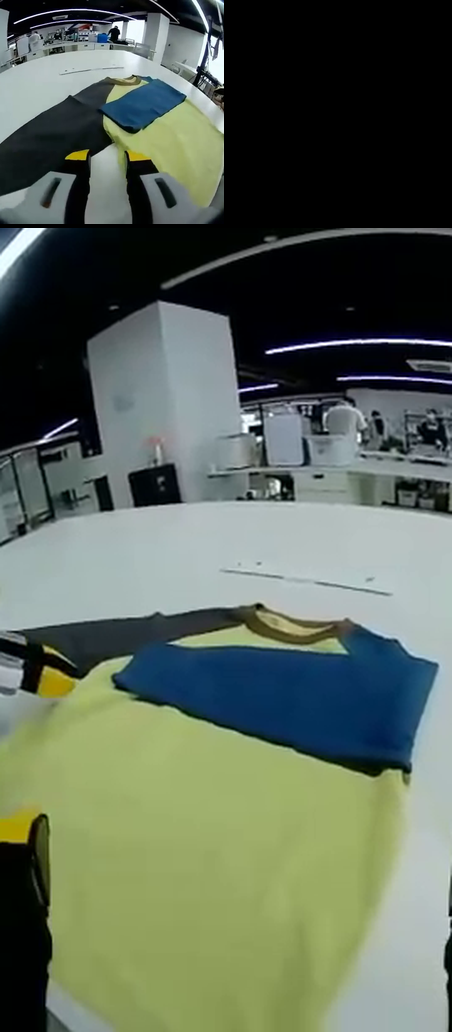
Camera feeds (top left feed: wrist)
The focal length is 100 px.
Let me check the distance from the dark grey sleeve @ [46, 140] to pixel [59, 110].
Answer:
0.073 meters
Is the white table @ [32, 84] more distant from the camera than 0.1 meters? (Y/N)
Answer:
Y
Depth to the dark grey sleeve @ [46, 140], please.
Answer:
0.125 meters
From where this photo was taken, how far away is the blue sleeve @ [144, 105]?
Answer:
0.216 meters
